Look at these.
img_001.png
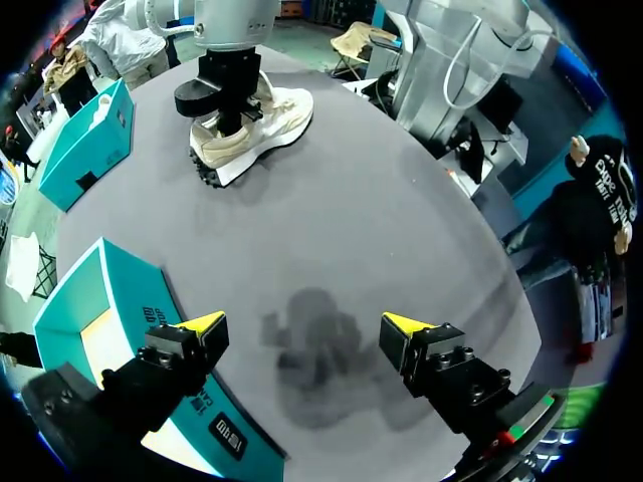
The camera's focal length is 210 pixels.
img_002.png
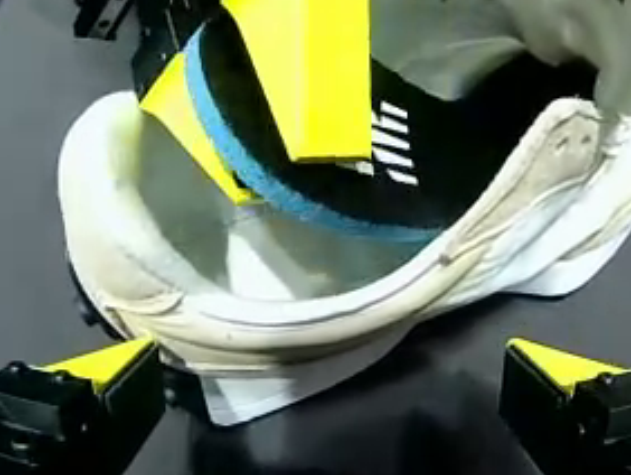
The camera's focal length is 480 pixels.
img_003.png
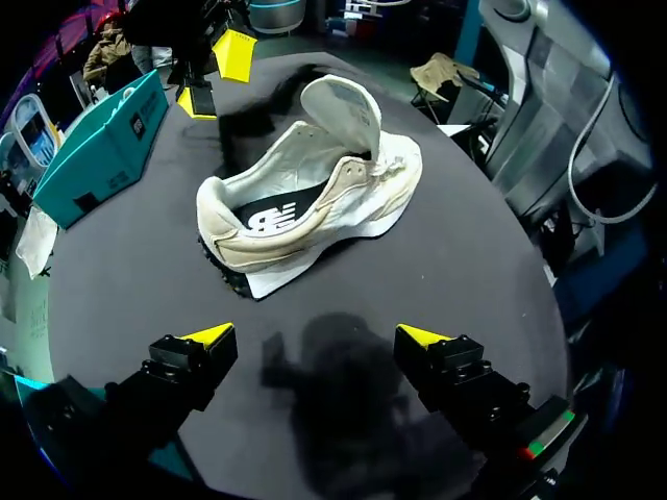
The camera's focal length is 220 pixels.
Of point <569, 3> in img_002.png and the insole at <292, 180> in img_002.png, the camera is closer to the insole at <292, 180> in img_002.png.
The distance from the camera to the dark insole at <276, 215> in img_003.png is 20.7 cm.
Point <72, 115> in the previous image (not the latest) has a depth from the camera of 23.8 cm.
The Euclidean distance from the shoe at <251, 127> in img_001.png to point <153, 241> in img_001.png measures 25.7 cm.
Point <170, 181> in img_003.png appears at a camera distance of 29.0 cm.
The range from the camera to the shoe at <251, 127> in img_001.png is 29.1 cm.
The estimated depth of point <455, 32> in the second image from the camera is 14.1 cm.
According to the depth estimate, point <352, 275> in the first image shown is 30.8 cm from the camera.
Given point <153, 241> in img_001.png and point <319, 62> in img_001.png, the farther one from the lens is point <319, 62> in img_001.png.
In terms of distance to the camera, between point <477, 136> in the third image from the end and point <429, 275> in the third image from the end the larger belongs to point <477, 136> in the third image from the end.
